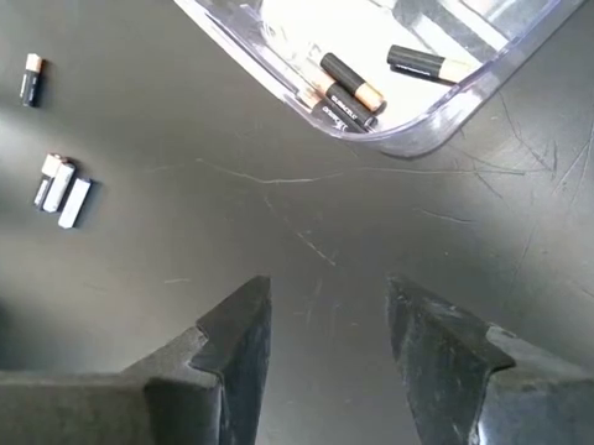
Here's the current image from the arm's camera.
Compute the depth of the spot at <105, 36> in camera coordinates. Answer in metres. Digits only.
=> 0.315
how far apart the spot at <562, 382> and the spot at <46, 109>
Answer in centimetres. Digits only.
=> 39.9
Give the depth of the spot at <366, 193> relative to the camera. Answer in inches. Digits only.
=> 9.4
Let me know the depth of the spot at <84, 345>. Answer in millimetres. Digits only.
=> 318
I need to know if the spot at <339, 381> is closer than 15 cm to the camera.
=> no
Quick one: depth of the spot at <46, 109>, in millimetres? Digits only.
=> 338
